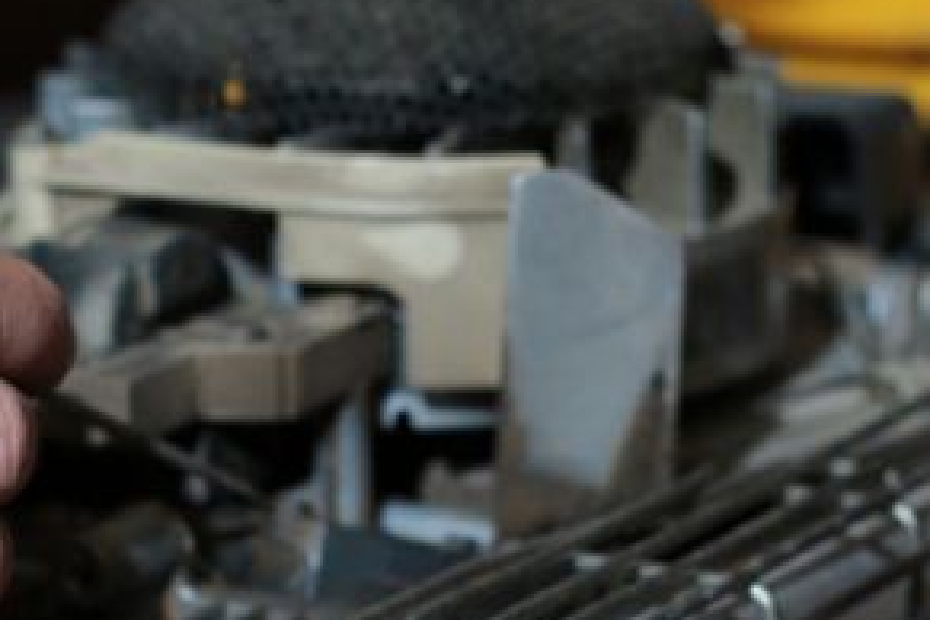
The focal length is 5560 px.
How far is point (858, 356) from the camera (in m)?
1.62
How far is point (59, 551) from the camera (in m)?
1.41
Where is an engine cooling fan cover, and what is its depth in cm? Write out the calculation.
Position in the image: (410, 14)
Opposite edges: (110, 27), (711, 14)
Size in the image = sqrt((711 - 110)**2 + (27 - 14)**2) = 601 px
Real size ~ 16.5 cm
Distance = focal length * real size / size in the image = 5560 * 16.5 / 601 = 152.6 cm
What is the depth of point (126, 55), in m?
1.57
